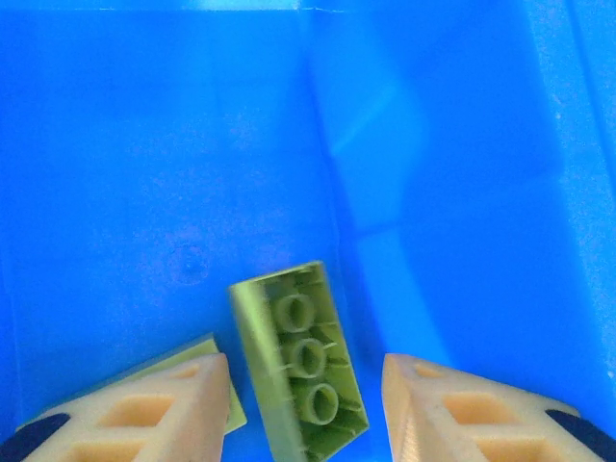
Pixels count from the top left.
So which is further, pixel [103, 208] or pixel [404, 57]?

Pixel [103, 208].

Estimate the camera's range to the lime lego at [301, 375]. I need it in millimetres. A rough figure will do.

About 125 mm.

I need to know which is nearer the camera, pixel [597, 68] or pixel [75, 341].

Pixel [597, 68].

